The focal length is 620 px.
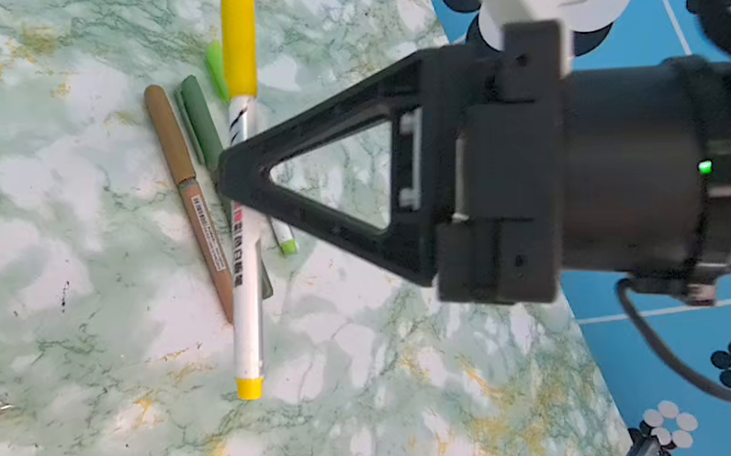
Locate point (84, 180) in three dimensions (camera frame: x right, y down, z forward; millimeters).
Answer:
(-145, -24, 298)

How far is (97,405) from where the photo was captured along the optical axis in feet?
0.866

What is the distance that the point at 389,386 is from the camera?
433 millimetres

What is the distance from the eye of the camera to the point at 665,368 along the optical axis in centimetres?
73.2

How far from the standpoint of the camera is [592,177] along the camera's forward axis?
0.177m

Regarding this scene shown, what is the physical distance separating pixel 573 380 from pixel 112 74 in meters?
0.507

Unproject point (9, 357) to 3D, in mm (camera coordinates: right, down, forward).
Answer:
(-152, 52, 239)

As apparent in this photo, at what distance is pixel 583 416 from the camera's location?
2.102ft

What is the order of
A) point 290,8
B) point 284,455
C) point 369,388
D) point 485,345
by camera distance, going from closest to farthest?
point 284,455 < point 369,388 < point 290,8 < point 485,345

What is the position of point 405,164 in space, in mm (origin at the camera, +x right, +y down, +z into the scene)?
(10, -18, 194)

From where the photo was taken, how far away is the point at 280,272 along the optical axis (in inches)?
15.35

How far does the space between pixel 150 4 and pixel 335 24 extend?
0.207 meters

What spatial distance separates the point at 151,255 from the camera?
315mm

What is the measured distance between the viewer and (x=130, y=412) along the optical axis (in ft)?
0.906

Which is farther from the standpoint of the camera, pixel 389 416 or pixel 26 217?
pixel 389 416

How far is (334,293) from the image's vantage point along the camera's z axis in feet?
1.390

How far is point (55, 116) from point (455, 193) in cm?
22.5

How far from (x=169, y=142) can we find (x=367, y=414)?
0.669ft

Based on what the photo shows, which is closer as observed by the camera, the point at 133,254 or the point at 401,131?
the point at 401,131

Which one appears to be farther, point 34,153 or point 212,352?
point 212,352

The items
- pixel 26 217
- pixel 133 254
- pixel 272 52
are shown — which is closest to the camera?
pixel 26 217

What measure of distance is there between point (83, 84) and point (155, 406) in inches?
6.65

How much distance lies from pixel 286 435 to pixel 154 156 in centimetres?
16.7
